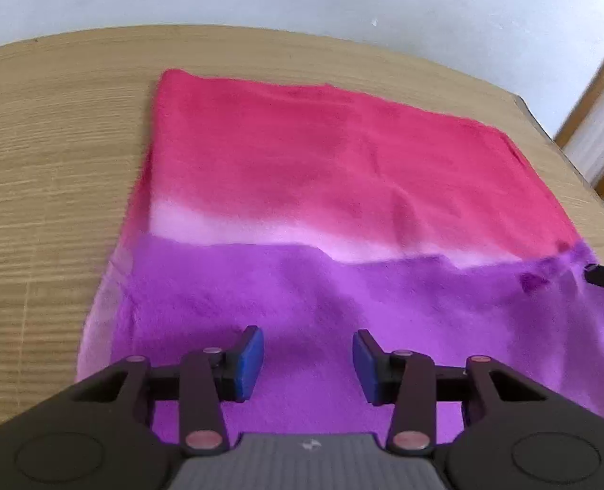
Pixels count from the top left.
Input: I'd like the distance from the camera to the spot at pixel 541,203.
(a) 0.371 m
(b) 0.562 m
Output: a
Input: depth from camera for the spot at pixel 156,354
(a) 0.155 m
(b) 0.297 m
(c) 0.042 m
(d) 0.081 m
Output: a
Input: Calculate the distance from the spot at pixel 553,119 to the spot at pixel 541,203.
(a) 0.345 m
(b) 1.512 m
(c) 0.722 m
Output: c
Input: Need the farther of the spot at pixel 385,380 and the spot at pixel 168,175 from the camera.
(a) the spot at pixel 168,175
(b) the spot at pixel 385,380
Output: a
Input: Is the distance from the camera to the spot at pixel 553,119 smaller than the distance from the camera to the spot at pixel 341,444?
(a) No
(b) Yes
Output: a
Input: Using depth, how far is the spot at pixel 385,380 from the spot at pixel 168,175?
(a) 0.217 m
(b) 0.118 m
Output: a
